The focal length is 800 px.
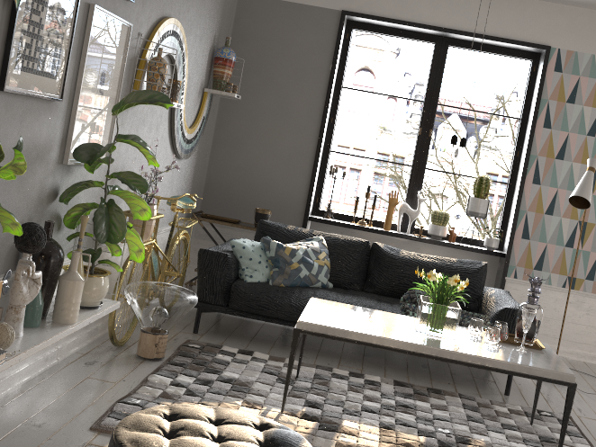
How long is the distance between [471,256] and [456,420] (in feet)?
9.31

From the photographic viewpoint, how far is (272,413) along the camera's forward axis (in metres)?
4.12

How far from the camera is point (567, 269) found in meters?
6.83

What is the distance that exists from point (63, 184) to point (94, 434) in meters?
1.26

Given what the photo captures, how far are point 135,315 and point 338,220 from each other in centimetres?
278

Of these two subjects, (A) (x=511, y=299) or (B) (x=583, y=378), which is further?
(B) (x=583, y=378)

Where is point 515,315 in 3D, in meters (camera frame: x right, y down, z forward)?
(1.45, 0.61, 5.29)

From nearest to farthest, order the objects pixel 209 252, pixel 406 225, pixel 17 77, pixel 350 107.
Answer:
pixel 17 77 < pixel 209 252 < pixel 406 225 < pixel 350 107

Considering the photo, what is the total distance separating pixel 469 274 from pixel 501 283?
1172mm

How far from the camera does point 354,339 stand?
13.5 ft

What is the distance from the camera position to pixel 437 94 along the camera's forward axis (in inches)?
277

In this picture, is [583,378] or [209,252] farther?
[583,378]

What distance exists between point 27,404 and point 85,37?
1758 millimetres

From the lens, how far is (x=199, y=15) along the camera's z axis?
19.4ft

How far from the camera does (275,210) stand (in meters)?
7.08

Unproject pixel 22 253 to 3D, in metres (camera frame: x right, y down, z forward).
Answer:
(-1.27, 0.13, 3.75)

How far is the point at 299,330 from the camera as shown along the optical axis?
4120 millimetres

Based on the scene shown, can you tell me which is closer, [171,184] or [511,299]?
[511,299]

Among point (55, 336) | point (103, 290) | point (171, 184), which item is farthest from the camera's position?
point (171, 184)

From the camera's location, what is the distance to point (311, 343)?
5.83m

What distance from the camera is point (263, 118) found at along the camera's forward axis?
7.03 meters

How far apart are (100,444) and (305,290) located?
7.72ft

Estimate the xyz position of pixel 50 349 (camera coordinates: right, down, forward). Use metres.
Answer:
(-1.31, 0.67, 4.35)
